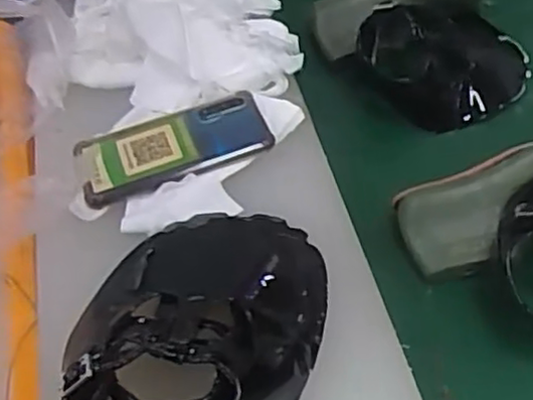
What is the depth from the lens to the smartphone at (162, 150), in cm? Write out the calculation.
Edges: (82, 181), (264, 118)
Actual span across the line of sight ~ 16.5 cm
Span in the image = sqrt((264 - 82)**2 + (181 - 118)**2) = 193 px
Focal length ~ 670 px
Depth = focal length * actual span / span in the image = 670 * 16.5 / 193 = 57.3 cm
